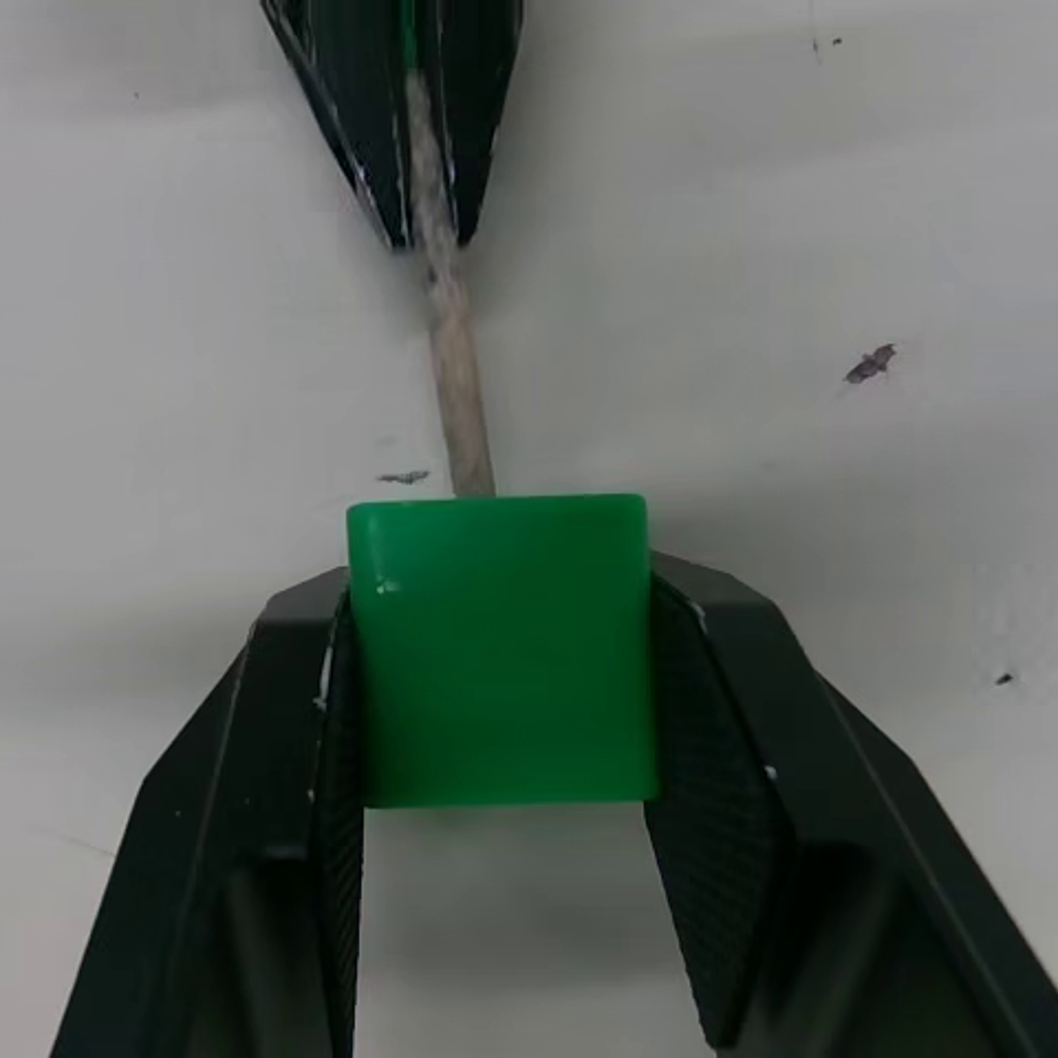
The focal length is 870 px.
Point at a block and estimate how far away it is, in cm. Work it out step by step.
Location: (501, 644)
Edges: (498, 498), (507, 804)
Apparent size = sqrt((507 - 498)^2 + (804 - 498)^2) = 306 px
True size: about 2.8 cm
Distance = focal length * true size / apparent size = 870 * 2.8 / 306 = 8.0 cm
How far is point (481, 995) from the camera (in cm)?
7.8
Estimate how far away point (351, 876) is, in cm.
7.4
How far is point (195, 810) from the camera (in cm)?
6.2
